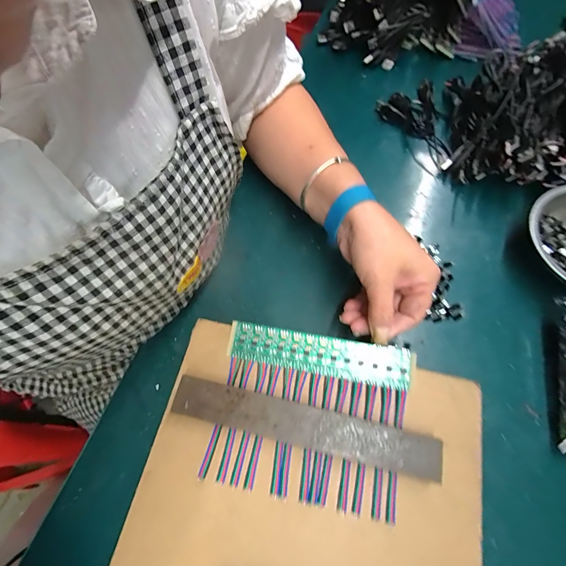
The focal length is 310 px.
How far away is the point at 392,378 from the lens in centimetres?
26.6

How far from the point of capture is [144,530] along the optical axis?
232 millimetres

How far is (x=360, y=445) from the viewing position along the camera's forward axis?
0.769 ft

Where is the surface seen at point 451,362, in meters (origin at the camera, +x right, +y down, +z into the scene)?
(0.166, 0.078, 0.307)

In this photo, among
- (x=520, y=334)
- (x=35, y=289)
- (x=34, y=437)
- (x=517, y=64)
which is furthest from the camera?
(x=34, y=437)

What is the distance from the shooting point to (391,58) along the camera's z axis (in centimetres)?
46.3

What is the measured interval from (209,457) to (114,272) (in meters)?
0.16

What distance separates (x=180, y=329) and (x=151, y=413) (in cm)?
8.5

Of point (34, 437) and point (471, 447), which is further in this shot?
point (34, 437)

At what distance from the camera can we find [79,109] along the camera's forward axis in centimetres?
16.8

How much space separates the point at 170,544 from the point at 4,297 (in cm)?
20.5

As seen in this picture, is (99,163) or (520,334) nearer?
(99,163)

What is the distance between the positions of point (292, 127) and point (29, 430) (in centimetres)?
77.7

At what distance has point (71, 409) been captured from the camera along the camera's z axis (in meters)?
0.44

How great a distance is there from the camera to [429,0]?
1.488 feet

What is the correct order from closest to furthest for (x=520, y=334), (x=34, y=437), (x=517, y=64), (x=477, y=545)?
(x=477, y=545) < (x=520, y=334) < (x=517, y=64) < (x=34, y=437)

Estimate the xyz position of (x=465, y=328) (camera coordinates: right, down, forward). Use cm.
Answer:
(18.7, 4.6, 31.8)

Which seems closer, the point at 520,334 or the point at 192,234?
the point at 192,234

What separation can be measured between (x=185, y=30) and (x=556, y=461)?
43.9cm

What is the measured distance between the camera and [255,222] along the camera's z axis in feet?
1.23

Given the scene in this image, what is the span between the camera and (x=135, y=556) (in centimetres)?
22.6

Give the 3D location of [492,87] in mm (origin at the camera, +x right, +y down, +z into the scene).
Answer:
(263, -245, 388)

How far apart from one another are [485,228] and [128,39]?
1.252ft
